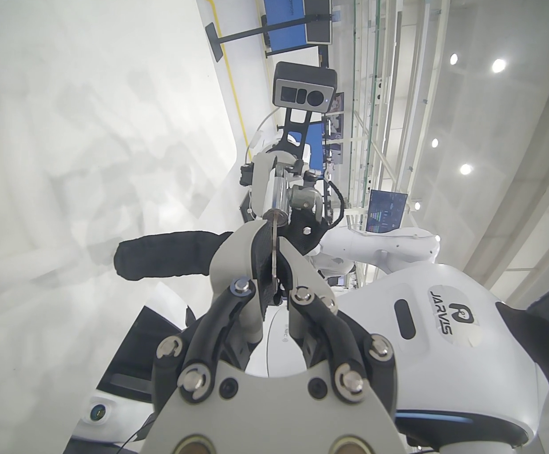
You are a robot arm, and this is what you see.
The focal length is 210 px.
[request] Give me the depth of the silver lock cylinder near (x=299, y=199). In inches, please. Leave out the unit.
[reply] 6.5
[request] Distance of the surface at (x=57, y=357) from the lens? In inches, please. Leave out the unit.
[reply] 7.5
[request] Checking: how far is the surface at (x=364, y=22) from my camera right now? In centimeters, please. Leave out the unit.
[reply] 377.6
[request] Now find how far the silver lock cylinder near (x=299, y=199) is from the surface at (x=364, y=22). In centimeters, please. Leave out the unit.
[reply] 543.6
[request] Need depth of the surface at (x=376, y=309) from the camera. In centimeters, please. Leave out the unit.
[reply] 38.1
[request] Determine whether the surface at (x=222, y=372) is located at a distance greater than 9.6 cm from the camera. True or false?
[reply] false
